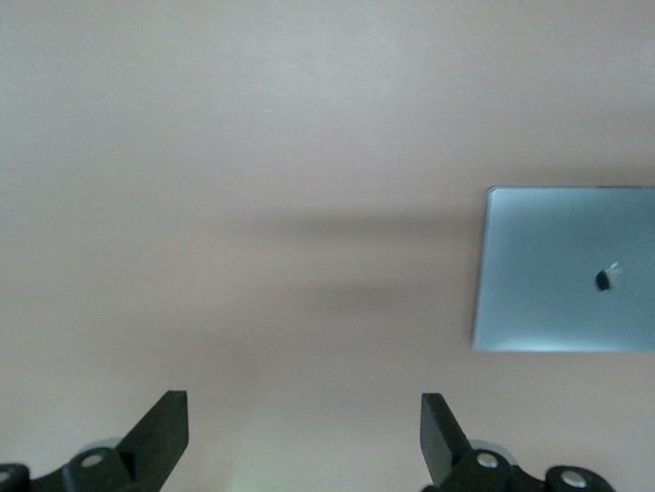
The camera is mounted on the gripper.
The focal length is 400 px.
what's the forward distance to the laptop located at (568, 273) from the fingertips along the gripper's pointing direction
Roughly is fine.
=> 12 inches.
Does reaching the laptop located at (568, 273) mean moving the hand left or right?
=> Going by the photo, right.
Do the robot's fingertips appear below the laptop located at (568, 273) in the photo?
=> Yes.
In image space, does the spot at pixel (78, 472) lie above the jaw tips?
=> No.
